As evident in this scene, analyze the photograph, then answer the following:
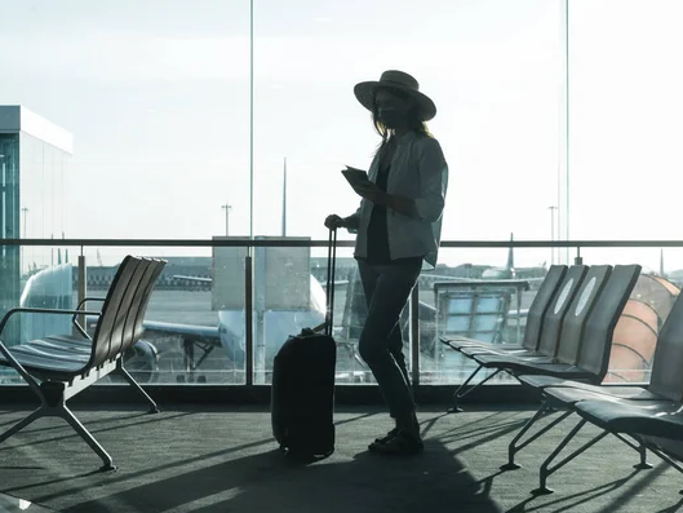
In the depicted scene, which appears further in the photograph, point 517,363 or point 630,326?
point 630,326

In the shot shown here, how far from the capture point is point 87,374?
4.23 meters

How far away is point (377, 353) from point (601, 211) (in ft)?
14.8

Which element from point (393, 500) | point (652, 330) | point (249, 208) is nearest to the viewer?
point (393, 500)

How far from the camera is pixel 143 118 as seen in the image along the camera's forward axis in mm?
8935

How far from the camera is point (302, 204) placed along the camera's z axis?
8.23 m

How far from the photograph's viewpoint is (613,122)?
8.59m

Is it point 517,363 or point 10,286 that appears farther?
point 10,286

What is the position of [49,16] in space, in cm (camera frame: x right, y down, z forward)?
(-228, -187, 871)

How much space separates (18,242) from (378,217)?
8.31 ft

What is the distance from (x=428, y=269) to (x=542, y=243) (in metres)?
0.66

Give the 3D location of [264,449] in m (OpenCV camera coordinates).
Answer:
(-0.31, 0.78, 4.51)

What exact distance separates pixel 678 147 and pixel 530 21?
1545 millimetres

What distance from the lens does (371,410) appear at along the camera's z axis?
5741 millimetres

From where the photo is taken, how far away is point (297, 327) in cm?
618

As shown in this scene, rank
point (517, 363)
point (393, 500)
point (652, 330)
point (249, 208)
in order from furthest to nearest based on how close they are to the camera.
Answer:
point (249, 208) → point (652, 330) → point (517, 363) → point (393, 500)

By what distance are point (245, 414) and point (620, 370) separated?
2088 mm

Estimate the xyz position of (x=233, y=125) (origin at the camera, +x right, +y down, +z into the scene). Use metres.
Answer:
(-0.82, -0.99, 8.44)

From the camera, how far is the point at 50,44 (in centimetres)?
887

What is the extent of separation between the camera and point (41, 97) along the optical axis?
360 inches

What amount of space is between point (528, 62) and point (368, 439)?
483 cm

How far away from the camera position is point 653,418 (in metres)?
2.64

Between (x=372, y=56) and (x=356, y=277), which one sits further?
(x=372, y=56)
